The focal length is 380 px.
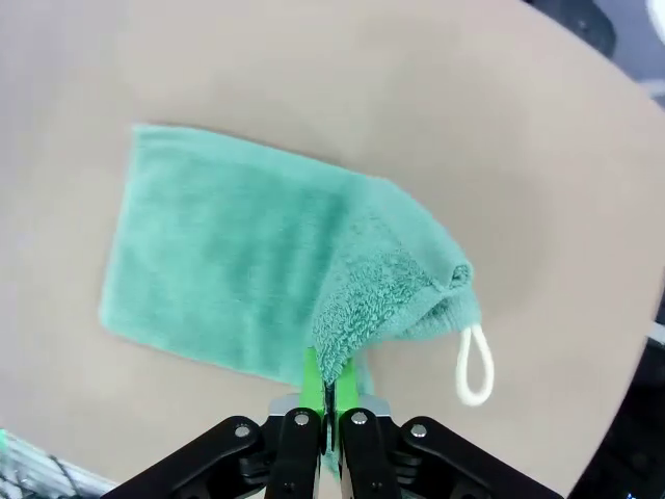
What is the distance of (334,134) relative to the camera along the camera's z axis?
0.907ft

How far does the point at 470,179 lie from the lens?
0.973 feet

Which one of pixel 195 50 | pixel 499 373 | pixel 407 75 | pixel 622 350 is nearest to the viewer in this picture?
pixel 195 50

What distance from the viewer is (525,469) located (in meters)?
0.372

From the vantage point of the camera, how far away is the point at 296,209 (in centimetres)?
28.1

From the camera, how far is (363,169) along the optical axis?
0.932 ft

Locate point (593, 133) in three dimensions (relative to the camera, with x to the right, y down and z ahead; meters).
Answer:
(0.266, -0.127, 0.307)

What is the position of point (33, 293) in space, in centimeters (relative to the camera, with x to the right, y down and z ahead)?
(-27.4, 3.3, 26.4)

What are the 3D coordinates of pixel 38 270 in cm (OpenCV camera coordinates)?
(-26.3, 1.2, 26.1)

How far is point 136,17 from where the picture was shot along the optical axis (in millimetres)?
235

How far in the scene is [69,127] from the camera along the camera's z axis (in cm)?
24.4

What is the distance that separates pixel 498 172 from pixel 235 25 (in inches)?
9.82

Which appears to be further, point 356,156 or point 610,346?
point 610,346

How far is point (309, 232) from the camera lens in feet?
0.936

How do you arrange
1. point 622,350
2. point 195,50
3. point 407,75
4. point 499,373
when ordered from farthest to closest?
point 622,350
point 499,373
point 407,75
point 195,50

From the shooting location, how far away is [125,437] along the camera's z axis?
299mm

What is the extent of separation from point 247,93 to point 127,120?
99mm

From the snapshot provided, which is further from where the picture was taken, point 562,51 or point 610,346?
point 610,346

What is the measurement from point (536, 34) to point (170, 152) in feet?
1.143

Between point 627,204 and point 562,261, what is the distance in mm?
120

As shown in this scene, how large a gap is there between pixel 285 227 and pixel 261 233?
0.061 ft

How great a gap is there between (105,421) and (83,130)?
0.268 meters

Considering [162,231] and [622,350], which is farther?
[622,350]
